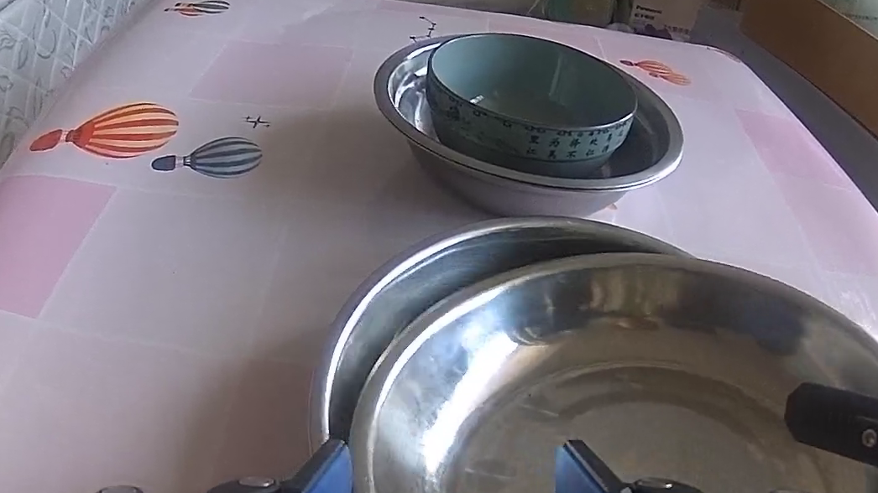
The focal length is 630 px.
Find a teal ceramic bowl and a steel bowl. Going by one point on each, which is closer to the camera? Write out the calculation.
Teal ceramic bowl: pixel (525, 123), depth ≈ 28.2 cm
Steel bowl: pixel (669, 362), depth ≈ 22.2 cm
Comparison: 22.2 < 28.2
Closer to the camera: steel bowl
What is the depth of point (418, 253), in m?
0.238
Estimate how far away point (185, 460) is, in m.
0.207
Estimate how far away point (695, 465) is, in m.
0.200
